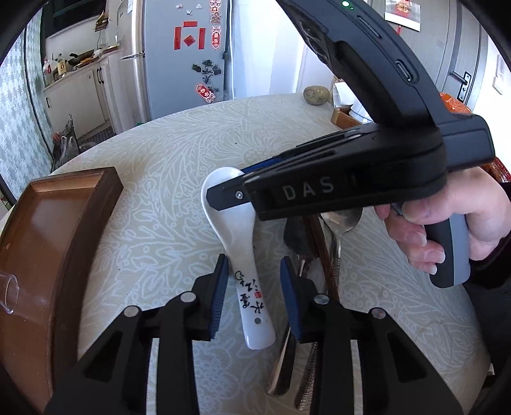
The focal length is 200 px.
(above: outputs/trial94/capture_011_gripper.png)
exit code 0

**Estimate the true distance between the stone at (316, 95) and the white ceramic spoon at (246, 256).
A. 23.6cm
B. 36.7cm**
B. 36.7cm

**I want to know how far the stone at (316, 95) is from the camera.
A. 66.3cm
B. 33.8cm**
B. 33.8cm

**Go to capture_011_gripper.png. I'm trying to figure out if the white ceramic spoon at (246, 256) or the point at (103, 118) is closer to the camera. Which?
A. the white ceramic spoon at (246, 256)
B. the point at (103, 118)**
A. the white ceramic spoon at (246, 256)

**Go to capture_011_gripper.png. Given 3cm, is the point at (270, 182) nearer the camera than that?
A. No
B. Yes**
A. No

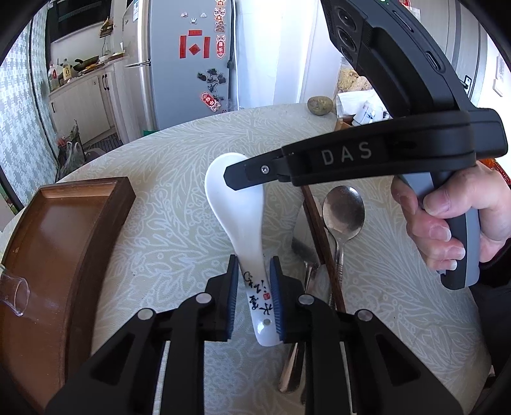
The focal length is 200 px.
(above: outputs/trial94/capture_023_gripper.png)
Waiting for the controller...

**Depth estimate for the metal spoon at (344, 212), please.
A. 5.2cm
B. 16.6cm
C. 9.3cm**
B. 16.6cm

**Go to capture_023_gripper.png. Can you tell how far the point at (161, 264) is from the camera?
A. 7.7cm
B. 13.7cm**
B. 13.7cm

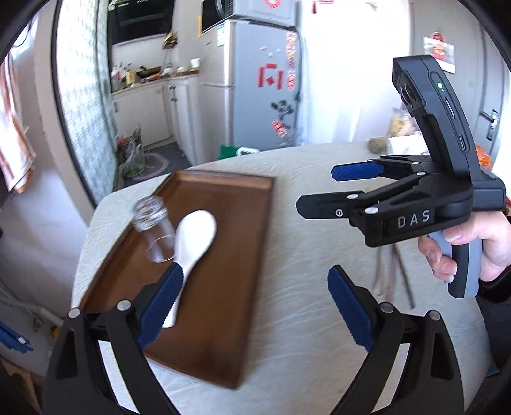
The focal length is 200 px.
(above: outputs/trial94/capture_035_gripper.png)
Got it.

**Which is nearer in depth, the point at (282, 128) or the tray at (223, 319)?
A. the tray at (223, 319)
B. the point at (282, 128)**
A. the tray at (223, 319)

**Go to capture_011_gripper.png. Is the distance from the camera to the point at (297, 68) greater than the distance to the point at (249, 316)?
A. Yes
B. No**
A. Yes

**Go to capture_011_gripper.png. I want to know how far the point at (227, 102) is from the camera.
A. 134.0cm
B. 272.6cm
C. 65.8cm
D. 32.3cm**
D. 32.3cm

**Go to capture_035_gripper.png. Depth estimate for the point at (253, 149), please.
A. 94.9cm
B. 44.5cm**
A. 94.9cm

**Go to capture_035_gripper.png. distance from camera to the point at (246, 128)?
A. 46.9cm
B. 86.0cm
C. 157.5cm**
B. 86.0cm

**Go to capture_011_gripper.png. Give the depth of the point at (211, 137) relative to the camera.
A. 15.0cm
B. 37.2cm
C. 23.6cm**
C. 23.6cm

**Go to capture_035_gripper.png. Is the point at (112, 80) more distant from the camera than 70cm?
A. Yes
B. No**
A. Yes

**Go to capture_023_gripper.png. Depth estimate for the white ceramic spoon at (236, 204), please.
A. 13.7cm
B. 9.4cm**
A. 13.7cm

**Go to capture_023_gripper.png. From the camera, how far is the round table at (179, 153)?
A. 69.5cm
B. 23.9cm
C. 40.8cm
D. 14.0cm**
B. 23.9cm

